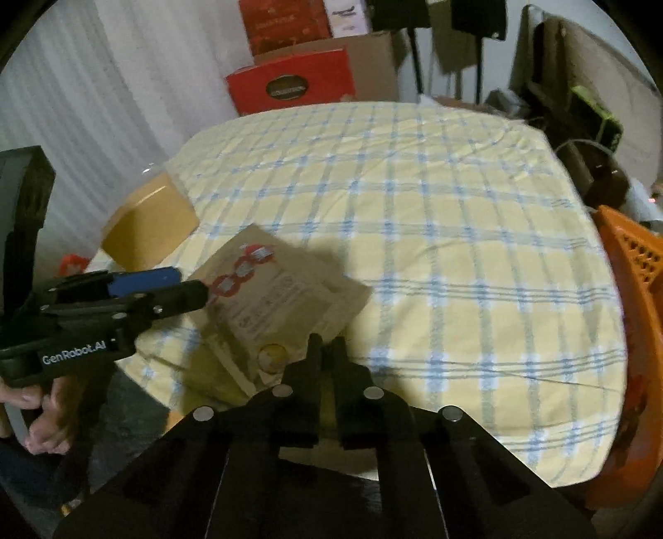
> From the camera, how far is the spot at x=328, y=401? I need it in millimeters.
About 113 millimeters.
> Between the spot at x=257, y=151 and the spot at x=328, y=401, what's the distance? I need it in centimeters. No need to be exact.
Just about 28 centimeters.
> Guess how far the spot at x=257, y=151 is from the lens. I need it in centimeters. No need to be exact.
Maybe 27 centimeters.
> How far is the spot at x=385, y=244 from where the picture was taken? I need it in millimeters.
Somewhere near 162 millimeters.
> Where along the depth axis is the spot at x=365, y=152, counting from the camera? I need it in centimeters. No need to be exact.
I'd estimate 23 centimeters.
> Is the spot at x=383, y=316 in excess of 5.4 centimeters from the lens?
yep
